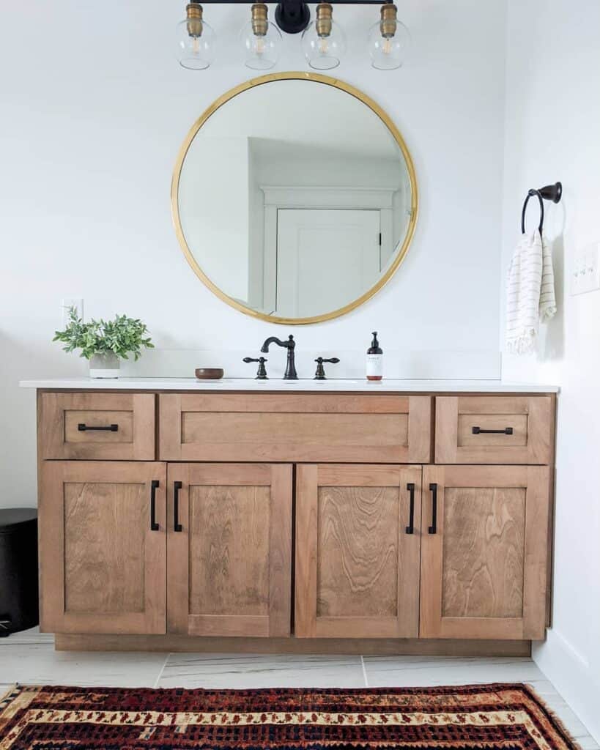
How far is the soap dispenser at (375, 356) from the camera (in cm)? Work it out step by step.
Edge pixels: (374, 331), (374, 381)
Actual span ≈ 18.3 cm
Span in pixels = 381 - 331 = 50 px
Focal length ≈ 570 px
Depth = focal length × actual span / span in pixels = 570 × 18.3 / 50 = 208.6 cm
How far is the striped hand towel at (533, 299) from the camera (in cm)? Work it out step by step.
Edge pixels: (533, 231), (529, 352)
Actual span ≈ 37.8 cm
Span in pixels = √((533 - 529)² + (352 - 231)²) = 121 px
Depth = focal length × actual span / span in pixels = 570 × 37.8 / 121 = 178.1 cm
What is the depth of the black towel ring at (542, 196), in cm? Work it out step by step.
Edge pixels: (554, 183), (524, 234)
Actual span ≈ 18.9 cm
Span in pixels = √((554 - 524)² + (234 - 183)²) = 59 px
Depth = focal length × actual span / span in pixels = 570 × 18.9 / 59 = 182.6 cm
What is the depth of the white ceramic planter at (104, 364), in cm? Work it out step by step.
Edge pixels: (88, 365), (120, 365)
Actual span ≈ 11.7 cm
Span in pixels = 120 - 88 = 32 px
Depth = focal length × actual span / span in pixels = 570 × 11.7 / 32 = 208.4 cm
